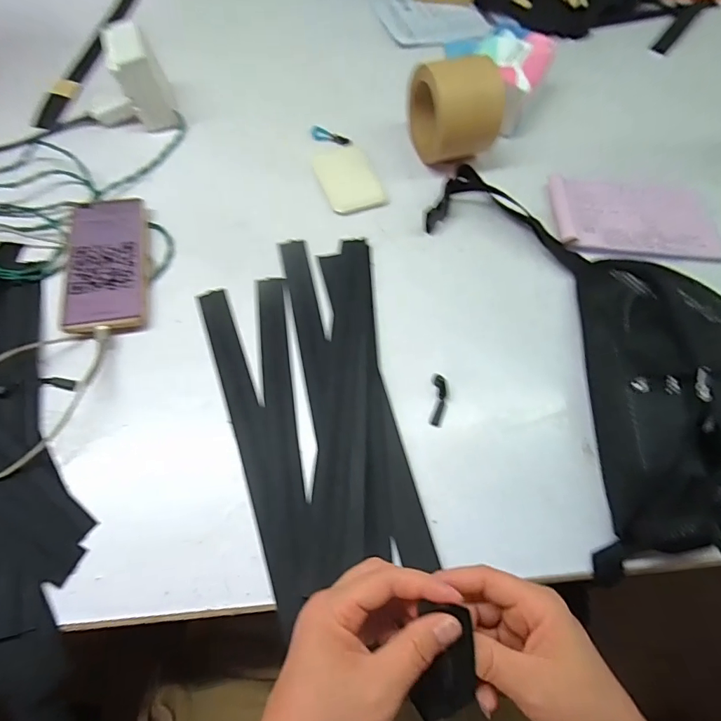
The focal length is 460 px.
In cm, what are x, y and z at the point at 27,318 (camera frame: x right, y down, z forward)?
(-32.5, -4.1, 44.4)

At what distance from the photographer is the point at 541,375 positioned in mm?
449

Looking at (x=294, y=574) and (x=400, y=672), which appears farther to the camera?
(x=294, y=574)

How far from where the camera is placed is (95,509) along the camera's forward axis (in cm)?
37.2

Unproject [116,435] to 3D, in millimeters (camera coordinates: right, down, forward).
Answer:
(-215, 66, 400)

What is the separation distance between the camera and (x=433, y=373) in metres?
0.439

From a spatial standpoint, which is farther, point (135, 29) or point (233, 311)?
point (135, 29)

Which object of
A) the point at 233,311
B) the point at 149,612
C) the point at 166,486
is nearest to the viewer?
the point at 149,612

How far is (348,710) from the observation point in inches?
9.20

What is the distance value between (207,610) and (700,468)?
0.394 m

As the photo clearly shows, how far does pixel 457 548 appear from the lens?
36.9 centimetres

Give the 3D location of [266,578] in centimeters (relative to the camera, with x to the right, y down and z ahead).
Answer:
(-7.3, 17.0, 35.4)

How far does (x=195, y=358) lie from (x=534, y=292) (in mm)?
356

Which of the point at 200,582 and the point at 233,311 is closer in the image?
the point at 200,582

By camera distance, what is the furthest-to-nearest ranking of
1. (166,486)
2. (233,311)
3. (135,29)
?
(135,29) > (233,311) > (166,486)

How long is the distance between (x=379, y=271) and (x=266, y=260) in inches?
4.83

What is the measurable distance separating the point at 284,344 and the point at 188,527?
0.183m

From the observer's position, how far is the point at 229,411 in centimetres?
41.8

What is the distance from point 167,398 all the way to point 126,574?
5.77 inches

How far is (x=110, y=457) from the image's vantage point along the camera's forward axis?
1.285 feet

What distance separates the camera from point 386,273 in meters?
0.496

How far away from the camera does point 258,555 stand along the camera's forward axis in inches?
14.29

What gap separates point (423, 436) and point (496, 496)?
8.0cm
